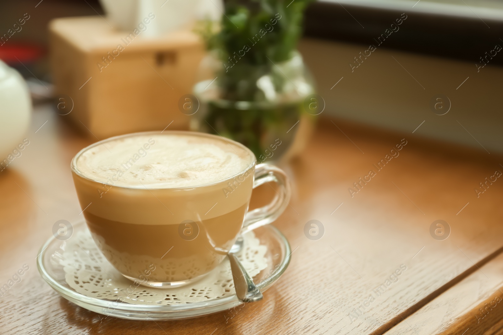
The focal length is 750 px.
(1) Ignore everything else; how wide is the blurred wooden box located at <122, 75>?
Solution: 132 mm
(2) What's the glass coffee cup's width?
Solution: 112 mm
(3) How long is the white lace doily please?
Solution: 110 mm
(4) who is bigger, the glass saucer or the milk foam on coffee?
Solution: the glass saucer
